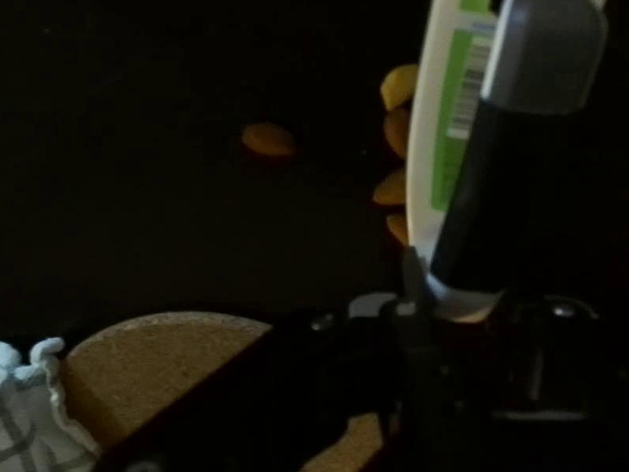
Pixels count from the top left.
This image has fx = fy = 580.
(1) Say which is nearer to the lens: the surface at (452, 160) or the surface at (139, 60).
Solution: surface at (452, 160)
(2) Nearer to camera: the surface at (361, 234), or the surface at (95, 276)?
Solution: surface at (361, 234)
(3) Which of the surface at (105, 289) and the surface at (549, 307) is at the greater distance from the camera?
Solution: surface at (105, 289)
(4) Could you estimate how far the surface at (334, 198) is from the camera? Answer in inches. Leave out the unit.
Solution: 7.8
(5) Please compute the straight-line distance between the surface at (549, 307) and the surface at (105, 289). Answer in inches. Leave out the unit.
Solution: 6.7
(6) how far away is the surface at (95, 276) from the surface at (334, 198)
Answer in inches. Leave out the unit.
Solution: 4.0
